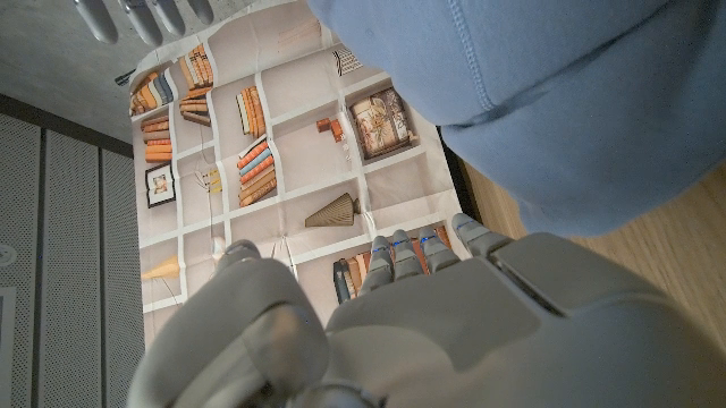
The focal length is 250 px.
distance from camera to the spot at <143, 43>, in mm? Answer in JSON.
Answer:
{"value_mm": 966}
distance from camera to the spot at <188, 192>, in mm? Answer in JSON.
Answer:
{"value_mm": 679}
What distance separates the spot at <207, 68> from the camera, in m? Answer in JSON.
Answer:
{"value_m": 0.743}
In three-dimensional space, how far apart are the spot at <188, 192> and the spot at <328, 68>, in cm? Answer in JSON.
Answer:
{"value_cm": 47.8}
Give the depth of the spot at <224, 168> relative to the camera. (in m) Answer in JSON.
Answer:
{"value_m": 0.664}
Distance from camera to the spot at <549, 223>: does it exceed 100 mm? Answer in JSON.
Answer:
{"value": true}
